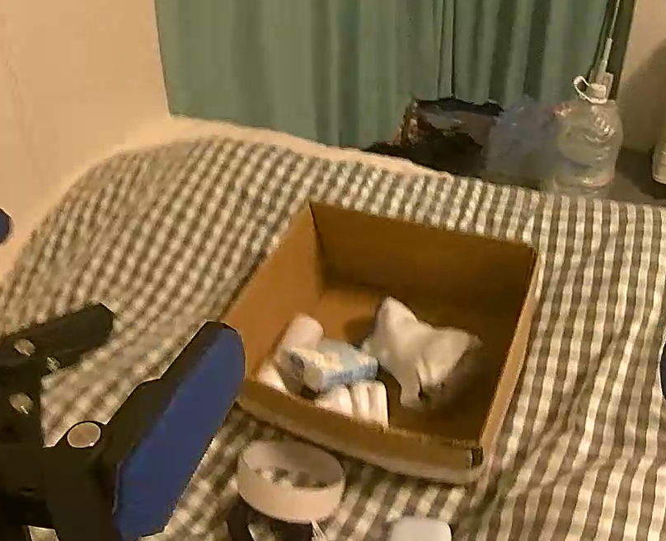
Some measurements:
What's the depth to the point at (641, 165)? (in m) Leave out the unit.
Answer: 1.88
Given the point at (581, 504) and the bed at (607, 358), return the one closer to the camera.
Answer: point at (581, 504)
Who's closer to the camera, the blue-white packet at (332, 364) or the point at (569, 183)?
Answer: blue-white packet at (332, 364)
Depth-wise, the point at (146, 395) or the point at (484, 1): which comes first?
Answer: point at (146, 395)
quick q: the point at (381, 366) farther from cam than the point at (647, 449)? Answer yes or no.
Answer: yes
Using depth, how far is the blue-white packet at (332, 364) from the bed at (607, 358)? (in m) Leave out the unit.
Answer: 0.24
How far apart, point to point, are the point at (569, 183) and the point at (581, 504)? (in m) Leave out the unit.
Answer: 1.59
